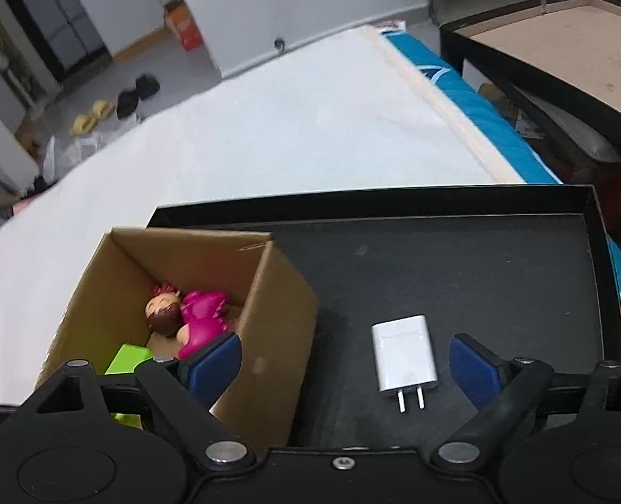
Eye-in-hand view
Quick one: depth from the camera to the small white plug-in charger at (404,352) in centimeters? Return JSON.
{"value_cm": 22}
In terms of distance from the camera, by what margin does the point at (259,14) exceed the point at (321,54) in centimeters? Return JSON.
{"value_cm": 71}
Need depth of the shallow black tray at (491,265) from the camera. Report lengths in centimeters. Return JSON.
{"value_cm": 25}
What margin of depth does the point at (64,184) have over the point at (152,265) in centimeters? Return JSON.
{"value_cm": 26}
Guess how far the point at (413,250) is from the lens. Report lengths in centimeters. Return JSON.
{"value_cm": 28}
